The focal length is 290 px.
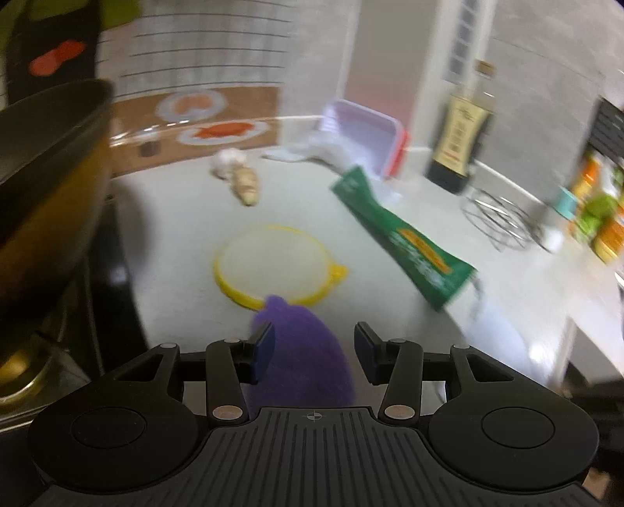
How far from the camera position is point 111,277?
226mm

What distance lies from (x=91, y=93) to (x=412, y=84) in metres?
0.47

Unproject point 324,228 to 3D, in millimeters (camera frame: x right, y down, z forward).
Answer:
(14, -36, 344)

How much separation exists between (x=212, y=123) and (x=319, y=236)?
0.932 feet

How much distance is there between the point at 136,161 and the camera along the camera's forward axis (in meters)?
0.38

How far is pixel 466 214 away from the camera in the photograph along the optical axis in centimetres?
44.9

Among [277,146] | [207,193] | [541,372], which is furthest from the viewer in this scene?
[277,146]

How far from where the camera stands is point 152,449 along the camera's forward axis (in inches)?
1.67

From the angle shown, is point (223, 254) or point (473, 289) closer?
point (223, 254)

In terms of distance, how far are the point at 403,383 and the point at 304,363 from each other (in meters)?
0.11

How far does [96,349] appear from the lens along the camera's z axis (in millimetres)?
166

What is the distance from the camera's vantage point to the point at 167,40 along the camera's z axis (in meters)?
0.30

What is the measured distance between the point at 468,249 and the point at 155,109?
19.86 inches

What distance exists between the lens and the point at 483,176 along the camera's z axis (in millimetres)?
531

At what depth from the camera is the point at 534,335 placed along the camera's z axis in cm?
25.6

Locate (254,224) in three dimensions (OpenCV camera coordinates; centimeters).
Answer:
(-6.7, -4.0, 32.9)

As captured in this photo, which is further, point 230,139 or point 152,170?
point 230,139

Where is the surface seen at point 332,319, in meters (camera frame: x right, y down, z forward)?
(0.017, 0.051, 0.242)

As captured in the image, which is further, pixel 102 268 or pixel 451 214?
pixel 451 214

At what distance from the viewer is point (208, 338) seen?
20.8cm

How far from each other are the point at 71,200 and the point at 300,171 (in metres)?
0.40

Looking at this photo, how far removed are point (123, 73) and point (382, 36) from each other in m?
0.45

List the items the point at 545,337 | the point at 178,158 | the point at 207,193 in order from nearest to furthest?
the point at 545,337 < the point at 207,193 < the point at 178,158
